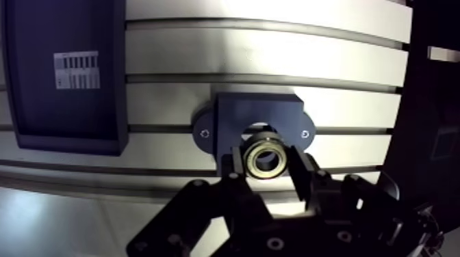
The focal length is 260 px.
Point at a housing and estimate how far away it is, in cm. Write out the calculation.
Position in the image: (233, 113)
Edge pixels: (194, 141), (302, 108)
Span in the image = √((302 - 194)² + (141 - 108)²) = 113 px
Actual span ≈ 10.4 cm
Depth = focal length · actual span / span in the image = 260 · 10.4 / 113 = 23.9 cm
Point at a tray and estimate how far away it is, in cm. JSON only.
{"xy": [41, 109], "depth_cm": 22.7}
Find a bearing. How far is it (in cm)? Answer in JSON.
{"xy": [265, 158], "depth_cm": 18.1}
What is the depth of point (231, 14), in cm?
20.9
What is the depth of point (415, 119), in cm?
129.9
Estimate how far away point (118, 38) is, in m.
0.200
